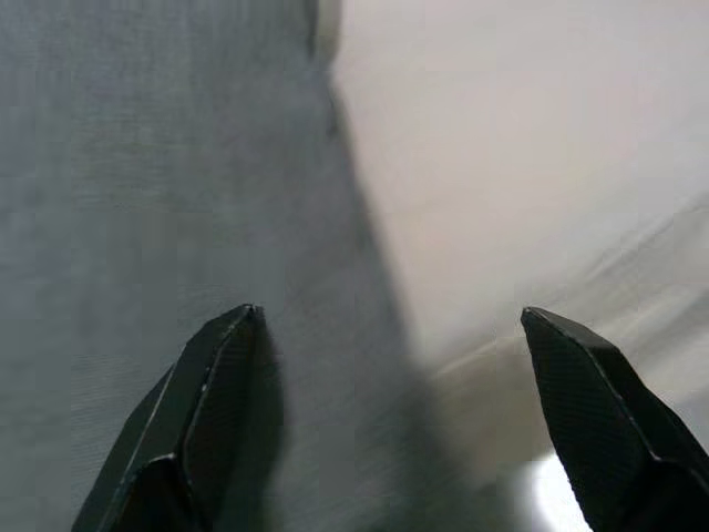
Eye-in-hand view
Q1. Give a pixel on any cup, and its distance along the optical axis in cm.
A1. The camera can't see the cup from here.

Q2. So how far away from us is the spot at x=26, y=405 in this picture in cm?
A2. Approximately 9.6 cm.

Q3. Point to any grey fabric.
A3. x=145, y=166

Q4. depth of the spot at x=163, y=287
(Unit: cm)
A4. About 10.6 cm.

